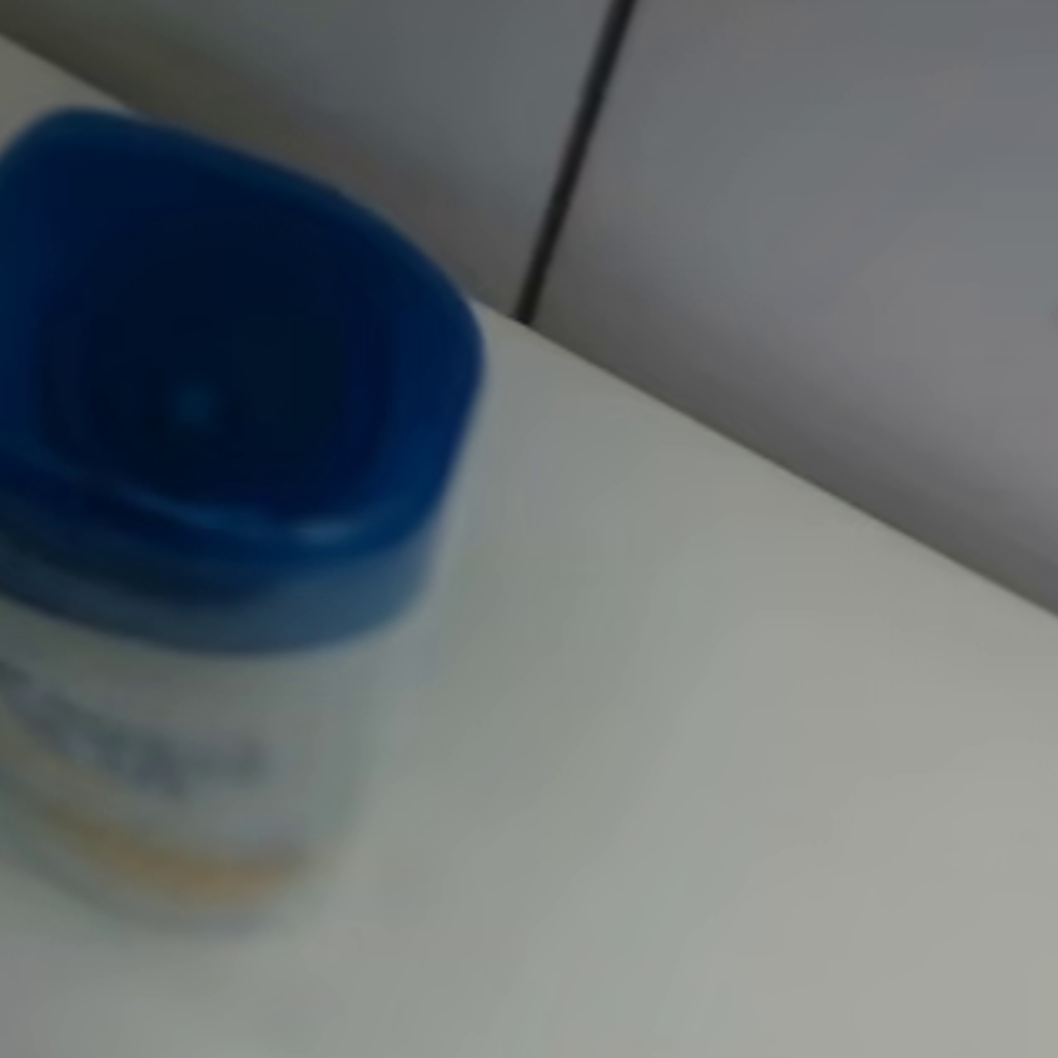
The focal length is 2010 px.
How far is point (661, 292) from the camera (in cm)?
31.3
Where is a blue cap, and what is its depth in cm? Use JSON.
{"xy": [179, 386], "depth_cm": 14.5}
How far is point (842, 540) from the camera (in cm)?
32.0
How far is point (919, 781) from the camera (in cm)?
31.0
